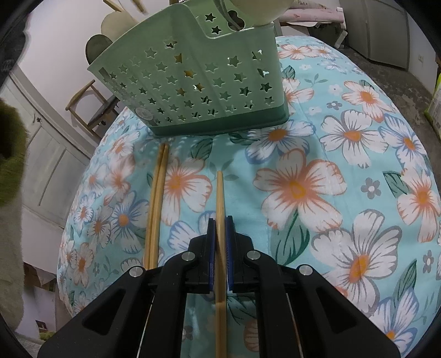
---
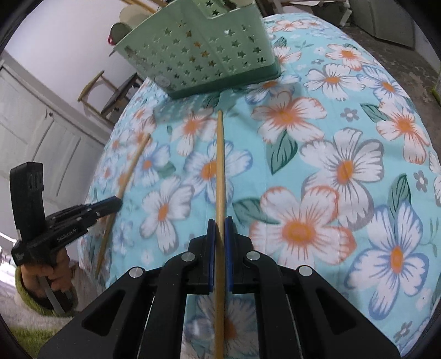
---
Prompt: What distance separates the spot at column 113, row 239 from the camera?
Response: Somewhere near 7.2 inches.

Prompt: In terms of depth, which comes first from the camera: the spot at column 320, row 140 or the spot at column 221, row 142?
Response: It's the spot at column 320, row 140.

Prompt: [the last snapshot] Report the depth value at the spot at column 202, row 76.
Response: 7.4 inches or so.

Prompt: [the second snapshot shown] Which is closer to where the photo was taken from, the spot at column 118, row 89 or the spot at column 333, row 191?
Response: The spot at column 333, row 191, I think.

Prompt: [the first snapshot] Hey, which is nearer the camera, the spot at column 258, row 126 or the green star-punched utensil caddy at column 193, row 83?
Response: The green star-punched utensil caddy at column 193, row 83 is nearer.

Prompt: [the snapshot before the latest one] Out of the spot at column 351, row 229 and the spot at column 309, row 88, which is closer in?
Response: The spot at column 351, row 229 is closest.

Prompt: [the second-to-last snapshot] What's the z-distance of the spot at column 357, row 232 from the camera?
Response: Depth: 3.1 inches.

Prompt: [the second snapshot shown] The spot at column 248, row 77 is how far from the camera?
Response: Roughly 7.0 inches from the viewpoint.

